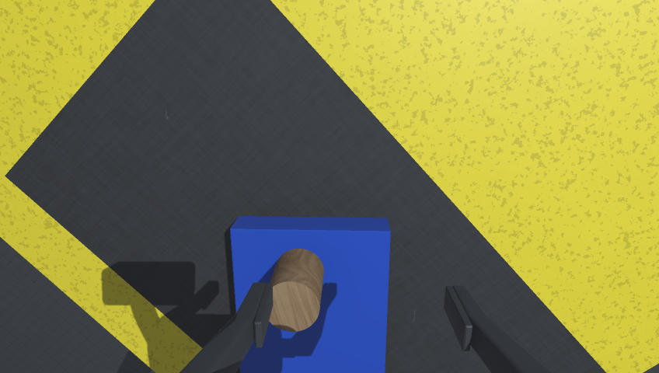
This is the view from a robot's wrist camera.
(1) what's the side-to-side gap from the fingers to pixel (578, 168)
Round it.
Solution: 6 inches to the right.
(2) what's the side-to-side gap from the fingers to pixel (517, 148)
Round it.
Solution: 4 inches to the right.
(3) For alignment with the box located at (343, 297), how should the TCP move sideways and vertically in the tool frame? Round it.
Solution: 0 inches to the left, 3 inches down.
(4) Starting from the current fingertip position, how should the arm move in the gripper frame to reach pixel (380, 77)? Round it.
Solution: 1 inch to the right, 3 inches up, 6 inches forward.
